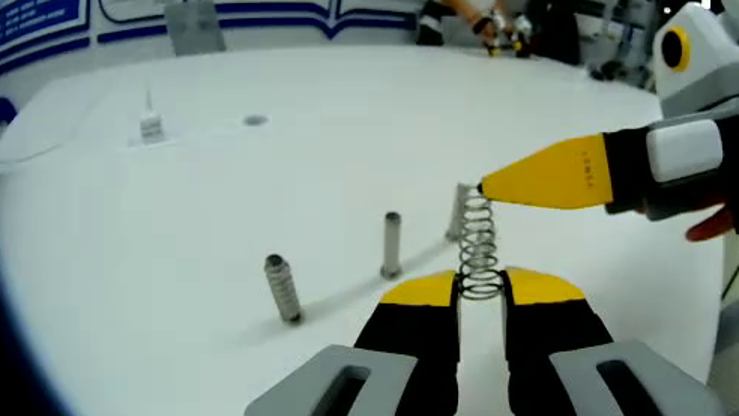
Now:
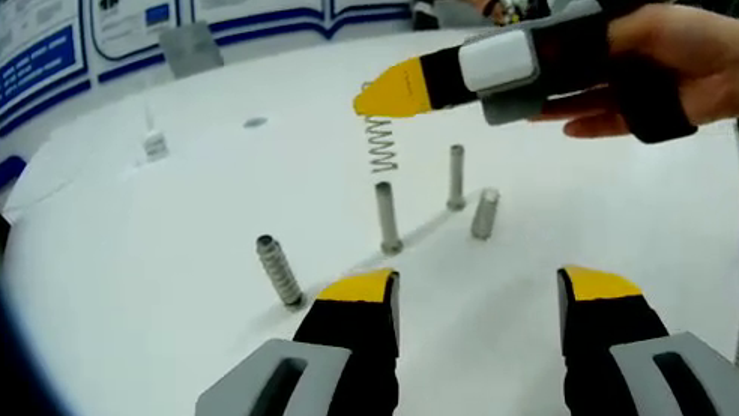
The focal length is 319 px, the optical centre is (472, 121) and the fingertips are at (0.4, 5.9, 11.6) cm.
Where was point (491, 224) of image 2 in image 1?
[487, 257]
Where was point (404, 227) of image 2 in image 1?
[403, 254]
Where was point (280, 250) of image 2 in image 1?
[288, 270]
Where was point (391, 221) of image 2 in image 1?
[395, 248]
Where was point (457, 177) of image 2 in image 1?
[459, 213]
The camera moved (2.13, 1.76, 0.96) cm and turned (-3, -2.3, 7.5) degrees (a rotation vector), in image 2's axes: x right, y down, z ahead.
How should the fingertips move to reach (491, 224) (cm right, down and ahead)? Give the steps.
Same point in image 1: (487, 257)
Lens distortion: small
With the camera's turn undone = (487, 257) rotated by (3, 2.3, -7.5) degrees = (516, 234)
Disparity in x = 516 − 491 = 25 px
Pixels from centre = 516 − 472 = 44 px
Depth = (focal length × move right − pixels from centre × move ahead) / disparity = (319 × 2.13 − 44 × 0.96) / 25 = (679.47 − 42.24) / 25 = 637.23 / 25 = 25.5 cm
Right of the camera ≈ 1.6 cm
Down from the camera ≈ 8.6 cm
Offset = (right, down, depth) − fingertips = (1.6, 8.6, 25.5) − (0.4, 5.9, 11.6) = (1.2, 2.7, 13.9) cm
Would the fingertips close on that exact spot? no
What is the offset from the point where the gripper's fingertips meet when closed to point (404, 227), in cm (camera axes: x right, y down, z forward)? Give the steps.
Same point in image 1: (403, 254)
Lens distortion: small
With the camera's turn undone = (403, 254) rotated by (3, 2.3, -7.5) degrees = (434, 241)
Disparity in x = 434 − 404 = 30 px
Pixels from centre = 434 − 472 = -38 px
Depth = (focal length × move right − pixels from centre × move ahead) / disparity = (319 × 2.13 − (-38) × 0.96) / 30 = (679.47 − (-36.48)) / 30 = 715.95 / 30 = 23.9 cm
Right of the camera ≈ -5.3 cm
Down from the camera ≈ 8.4 cm
Offset = (right, down, depth) − fingertips = (-5.3, 8.4, 23.9) − (0.4, 5.9, 11.6) = (-5.7, 2.5, 12.3) cm
Would the fingertips close on that exact spot? no
